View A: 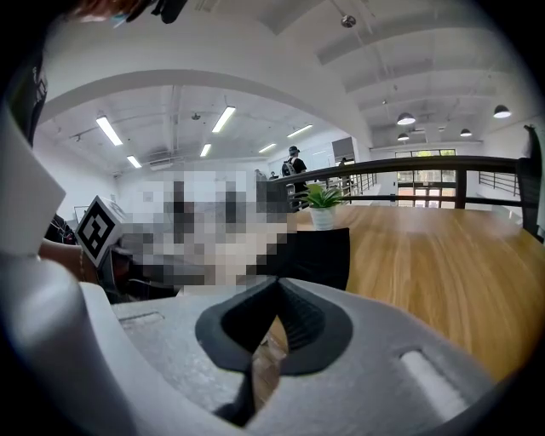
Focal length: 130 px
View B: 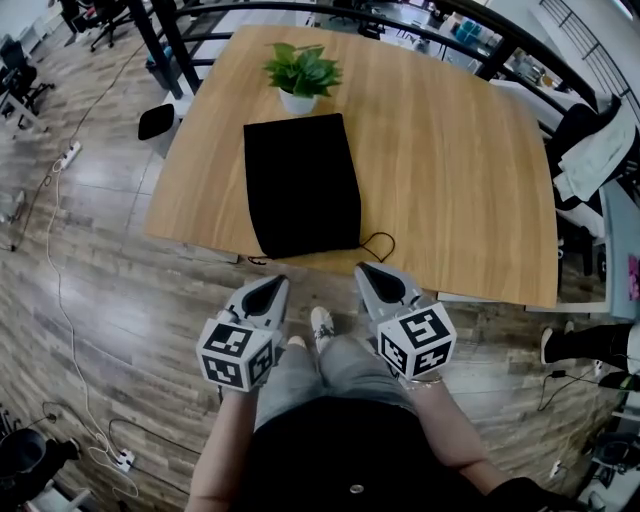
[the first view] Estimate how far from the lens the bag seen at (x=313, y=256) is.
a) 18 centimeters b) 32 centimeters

b

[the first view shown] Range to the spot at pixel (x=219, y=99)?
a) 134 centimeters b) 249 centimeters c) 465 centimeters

b

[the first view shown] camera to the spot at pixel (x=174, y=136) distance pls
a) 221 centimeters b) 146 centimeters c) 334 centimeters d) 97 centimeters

c

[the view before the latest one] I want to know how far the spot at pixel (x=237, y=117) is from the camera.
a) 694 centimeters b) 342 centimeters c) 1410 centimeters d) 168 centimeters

b

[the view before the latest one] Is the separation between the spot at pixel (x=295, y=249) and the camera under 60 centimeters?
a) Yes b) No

a

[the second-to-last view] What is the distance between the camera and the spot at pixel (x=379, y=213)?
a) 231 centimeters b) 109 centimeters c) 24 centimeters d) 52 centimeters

d

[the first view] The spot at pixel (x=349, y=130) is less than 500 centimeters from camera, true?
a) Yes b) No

a

